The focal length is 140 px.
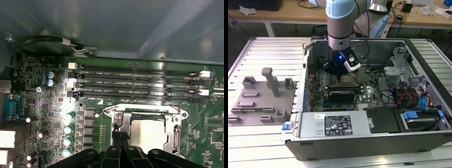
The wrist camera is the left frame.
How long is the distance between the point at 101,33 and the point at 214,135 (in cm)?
18.7

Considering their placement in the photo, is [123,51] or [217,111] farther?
[217,111]

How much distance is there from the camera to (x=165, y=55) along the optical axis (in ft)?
0.486

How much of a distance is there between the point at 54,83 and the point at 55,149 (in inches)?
3.17

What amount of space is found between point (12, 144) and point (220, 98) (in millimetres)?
244

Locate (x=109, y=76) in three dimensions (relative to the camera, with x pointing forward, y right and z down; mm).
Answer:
(167, -3, -11)

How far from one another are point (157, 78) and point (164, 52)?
0.042 meters

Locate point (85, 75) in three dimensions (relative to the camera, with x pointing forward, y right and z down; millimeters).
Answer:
(164, -31, -12)

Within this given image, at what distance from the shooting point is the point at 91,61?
16.7 centimetres

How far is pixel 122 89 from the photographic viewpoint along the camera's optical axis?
0.553 ft

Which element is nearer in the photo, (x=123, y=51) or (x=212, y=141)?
(x=123, y=51)

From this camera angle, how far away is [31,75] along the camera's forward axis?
0.166 meters

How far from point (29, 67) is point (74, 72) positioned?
6.1 centimetres

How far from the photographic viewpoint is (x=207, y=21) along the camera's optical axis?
72 millimetres

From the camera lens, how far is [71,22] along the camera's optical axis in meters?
0.090

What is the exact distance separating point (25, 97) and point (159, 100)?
16.3 centimetres

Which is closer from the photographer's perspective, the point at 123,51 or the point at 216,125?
the point at 123,51

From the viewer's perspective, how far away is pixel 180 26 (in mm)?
81

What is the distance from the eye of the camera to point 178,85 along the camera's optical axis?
0.558 ft

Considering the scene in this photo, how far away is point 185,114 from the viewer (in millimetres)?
174

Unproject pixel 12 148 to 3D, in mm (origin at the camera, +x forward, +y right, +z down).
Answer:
(137, -100, 62)
